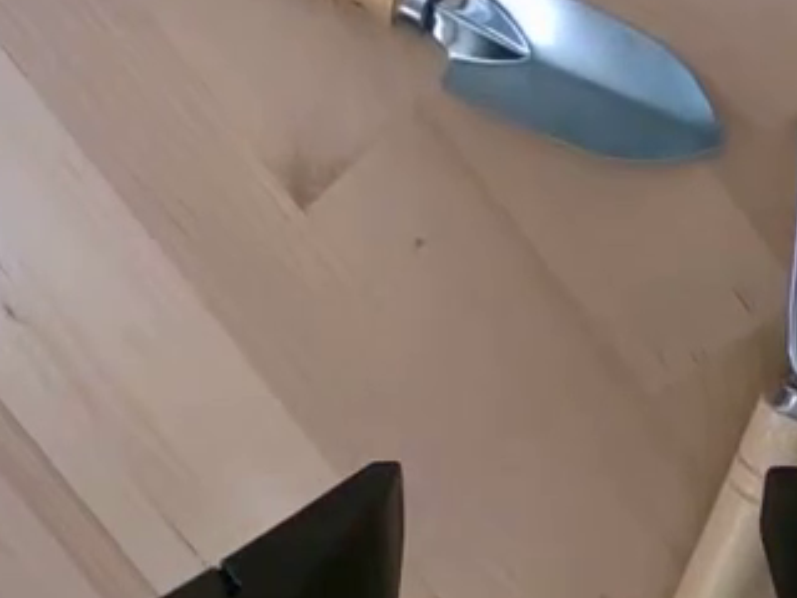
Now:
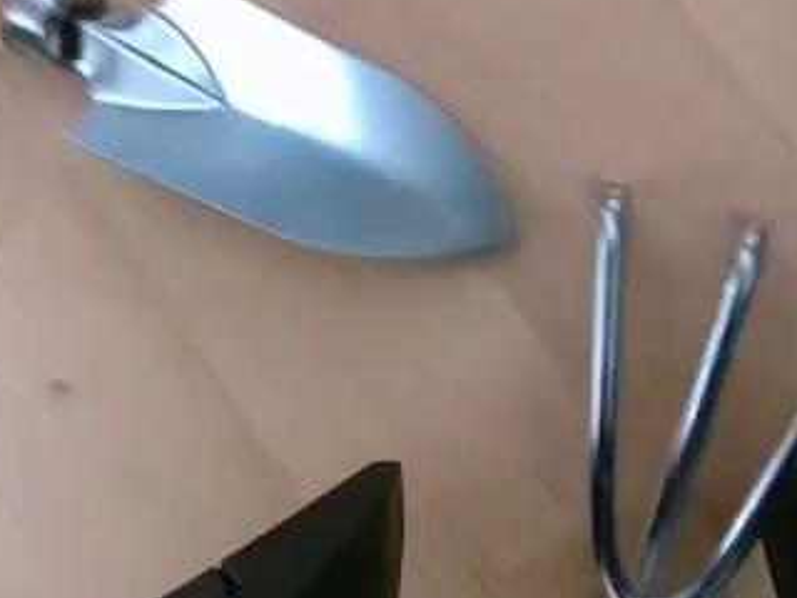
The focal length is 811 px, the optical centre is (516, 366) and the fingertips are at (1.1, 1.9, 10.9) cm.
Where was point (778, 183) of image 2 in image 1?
out of view
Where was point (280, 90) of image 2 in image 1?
[570, 48]
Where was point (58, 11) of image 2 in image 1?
[428, 2]
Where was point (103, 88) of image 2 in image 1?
[452, 49]
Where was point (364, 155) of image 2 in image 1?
[629, 93]
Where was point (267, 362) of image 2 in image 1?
[558, 225]
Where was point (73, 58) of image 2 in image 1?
[431, 29]
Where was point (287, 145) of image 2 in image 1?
[576, 86]
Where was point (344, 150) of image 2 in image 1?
[615, 89]
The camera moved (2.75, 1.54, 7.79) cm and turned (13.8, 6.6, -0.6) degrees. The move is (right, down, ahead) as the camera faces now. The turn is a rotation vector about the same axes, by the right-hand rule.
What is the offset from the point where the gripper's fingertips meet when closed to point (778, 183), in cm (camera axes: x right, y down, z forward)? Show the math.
Match in image 1: out of view, so can't triangulate
Depth by eye ≈ 11.7 cm
Right of the camera = (x − centre x) × depth / focal length = (778 − 516) × 11.7 / 811 = 3.8 cm
Down from the camera = (y − centre y) × depth / focal length = (183 − 366) × 11.7 / 811 = -2.6 cm
From the fingertips = (right, down, depth) − fingertips = (3.8, -2.6, 11.7) − (1.1, 1.9, 10.9) = (2.7, -4.5, 0.8) cm
Between the fingers? no
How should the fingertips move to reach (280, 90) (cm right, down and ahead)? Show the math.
Match in image 1: (570, 48)
Lens distortion: small
Without the rotation = (570, 48) rotated by (-13.8, -6.6, 0.6) degrees = (478, 258)
Shift in x = 478 − 280 = 198 px
Pixels from centre = 478 − 516 = -38 px
Depth = (focal length × move right − pixels from centre × move ahead) / shift = (811 × 2.75 − (-38) × 7.79) / 198 = (2230.25 − (-296.02)) / 198 = 2526.27 / 198 = 12.8 cm
Right of the camera = (x − centre x) × depth / focal length = (280 − 516) × 12.8 / 811 = -3.7 cm
Down from the camera = (y − centre y) × depth / focal length = (90 − 366) × 12.8 / 811 = -4.4 cm
From the fingertips = (right, down, depth) − fingertips = (-3.7, -4.4, 12.8) − (1.1, 1.9, 10.9) = (-4.8, -6.3, 1.9) cm
Between the fingers? no
